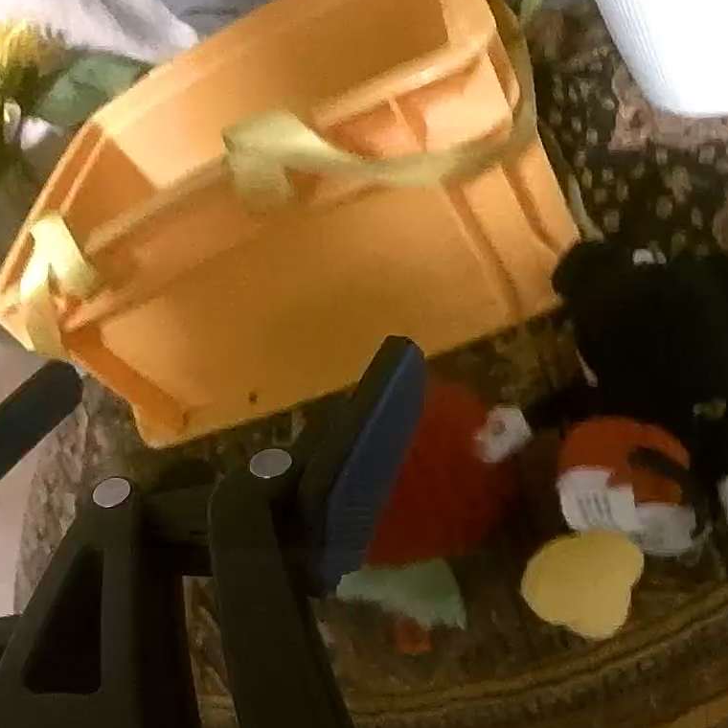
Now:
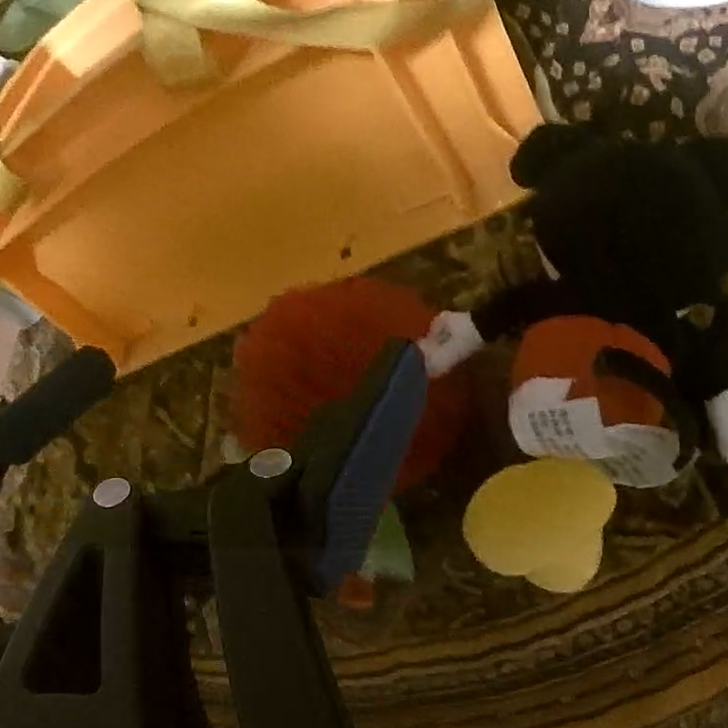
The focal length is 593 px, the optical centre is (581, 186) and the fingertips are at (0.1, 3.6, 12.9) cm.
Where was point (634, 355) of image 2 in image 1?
[660, 451]
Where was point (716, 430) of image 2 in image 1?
[726, 506]
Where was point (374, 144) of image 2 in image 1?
[428, 253]
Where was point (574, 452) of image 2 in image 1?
[611, 528]
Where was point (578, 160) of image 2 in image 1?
[611, 276]
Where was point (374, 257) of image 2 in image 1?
[427, 350]
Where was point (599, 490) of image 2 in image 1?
[629, 555]
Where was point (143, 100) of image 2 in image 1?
[221, 215]
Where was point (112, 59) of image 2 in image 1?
[197, 181]
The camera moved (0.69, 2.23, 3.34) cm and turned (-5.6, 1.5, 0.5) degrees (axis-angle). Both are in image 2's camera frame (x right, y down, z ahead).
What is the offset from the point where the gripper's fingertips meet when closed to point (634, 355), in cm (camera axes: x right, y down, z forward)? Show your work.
In image 1: (660, 451)
Lens distortion: too large to triangulate
Depth by eye ≈ 14.0 cm
Right of the camera = (x - centre x) × depth / focal length = (634 - 581) × 14.0 / 593 = 1.3 cm
Down from the camera = (y - centre y) × depth / focal length = (355 - 186) × 14.0 / 593 = 4.0 cm
From the fingertips = (right, down, depth) - fingertips = (1.3, 4.0, 14.0) - (0.1, 3.6, 12.9) = (1.2, 0.4, 1.1) cm
Between the fingers? maybe
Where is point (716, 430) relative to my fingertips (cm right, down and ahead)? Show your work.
In image 1: (726, 506)
Lens distortion: too large to triangulate
Depth by eye ≈ 16.1 cm
Right of the camera ≈ 4.0 cm
Down from the camera ≈ 7.2 cm
From the fingertips = (right, down, depth) - fingertips = (4.0, 7.2, 16.1) - (0.1, 3.6, 12.9) = (3.9, 3.6, 3.2) cm
Between the fingers? no
